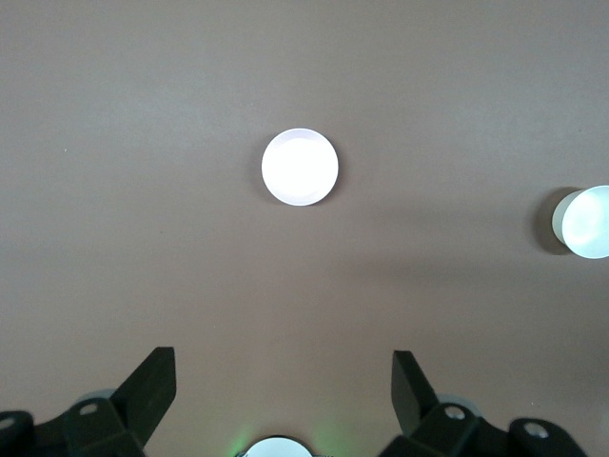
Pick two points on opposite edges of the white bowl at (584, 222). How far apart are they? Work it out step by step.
True span ≈ 10.5 cm
Edge pixels: (580, 189), (580, 256)
Apparent span = 256 - 189 = 67 px
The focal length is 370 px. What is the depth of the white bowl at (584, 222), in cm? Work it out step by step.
Distance = focal length · true span / apparent span = 370 · 10.5 / 67 = 58.0 cm
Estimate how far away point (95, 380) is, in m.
0.705
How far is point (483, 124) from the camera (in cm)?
60.0
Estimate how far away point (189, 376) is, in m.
0.700
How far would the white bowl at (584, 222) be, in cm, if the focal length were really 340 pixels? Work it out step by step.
Distance = focal length · true span / apparent span = 340 · 10.5 / 67 = 53.3 cm
